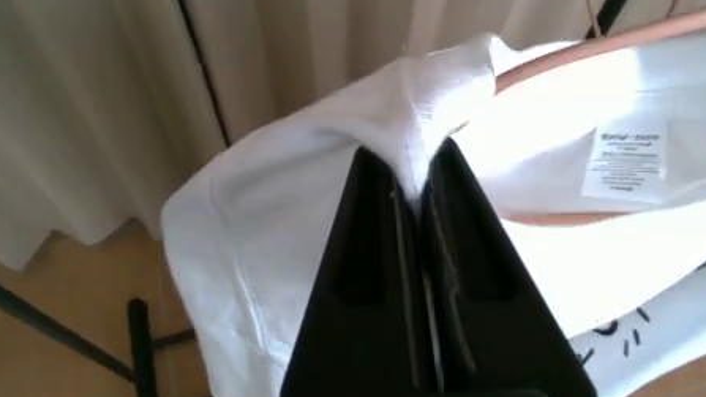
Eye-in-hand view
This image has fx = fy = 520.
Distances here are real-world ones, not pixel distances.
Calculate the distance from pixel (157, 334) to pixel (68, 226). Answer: 0.33 meters.
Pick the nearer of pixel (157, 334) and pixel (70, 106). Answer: Pixel (70, 106).
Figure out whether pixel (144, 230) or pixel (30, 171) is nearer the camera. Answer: Pixel (30, 171).
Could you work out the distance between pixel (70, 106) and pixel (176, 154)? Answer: 0.30 meters.
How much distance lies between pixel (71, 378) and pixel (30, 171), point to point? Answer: 0.53 meters.
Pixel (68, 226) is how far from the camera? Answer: 1.24 meters.
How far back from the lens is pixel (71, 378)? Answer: 1.23 meters.
